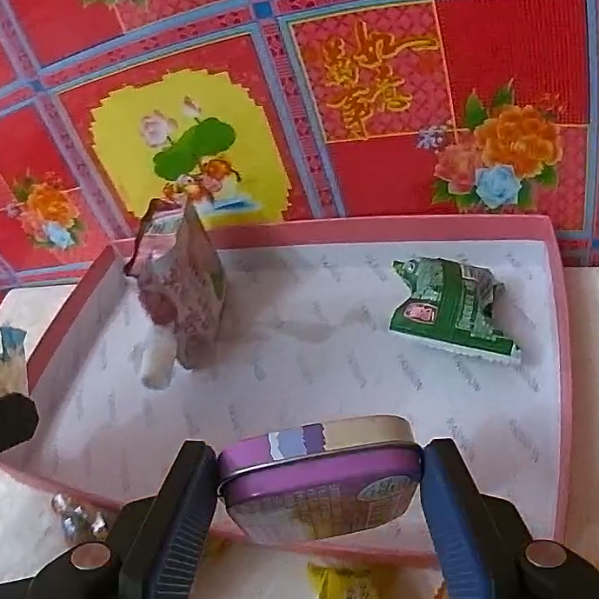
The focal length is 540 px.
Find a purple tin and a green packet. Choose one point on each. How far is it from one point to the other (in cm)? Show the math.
Purple tin: pixel (321, 483), depth: about 11.0 cm
Green packet: pixel (452, 304), depth: about 21.8 cm
Difference in the image plane: about 6.7 cm
Depth difference = 21.8 - 11.0 = 10.8 cm
Straight-line distance = sqrt(difference in the image plane^2 + depth difference^2) = sqrt(6.7^2 + 10.8^2) = 12.7 cm
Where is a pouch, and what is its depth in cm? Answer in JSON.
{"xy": [186, 288], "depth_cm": 26.2}
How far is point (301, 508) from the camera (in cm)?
11.5
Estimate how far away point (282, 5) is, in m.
0.21
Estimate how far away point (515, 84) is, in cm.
21.0
